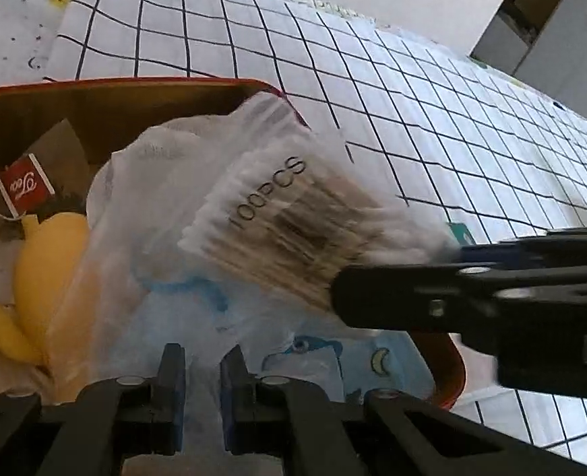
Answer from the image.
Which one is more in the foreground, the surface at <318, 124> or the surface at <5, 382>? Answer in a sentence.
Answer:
The nearer to the camera, of the surface at <318, 124> and the surface at <5, 382>, is the surface at <5, 382>.
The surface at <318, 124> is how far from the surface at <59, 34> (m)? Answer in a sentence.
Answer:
Going straight from the surface at <59, 34> to the surface at <318, 124> covers 0.199 metres.
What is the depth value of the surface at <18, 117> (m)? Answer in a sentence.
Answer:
From the lens, the surface at <18, 117> is about 0.194 metres away.
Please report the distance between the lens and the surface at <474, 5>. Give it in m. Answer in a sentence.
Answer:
In camera coordinates, the surface at <474, 5> has a depth of 1.369 metres.
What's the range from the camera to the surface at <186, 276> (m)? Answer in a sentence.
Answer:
The estimated depth of the surface at <186, 276> from the camera is 0.159 metres.
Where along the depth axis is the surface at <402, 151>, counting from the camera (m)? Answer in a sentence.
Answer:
The distance from the camera to the surface at <402, 151> is 0.400 metres.
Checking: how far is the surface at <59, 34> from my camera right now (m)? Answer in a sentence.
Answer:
The surface at <59, 34> sits 0.300 metres from the camera.
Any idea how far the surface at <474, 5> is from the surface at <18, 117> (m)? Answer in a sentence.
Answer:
The 3D distance between the surface at <474, 5> and the surface at <18, 117> comes to 1.513 metres.
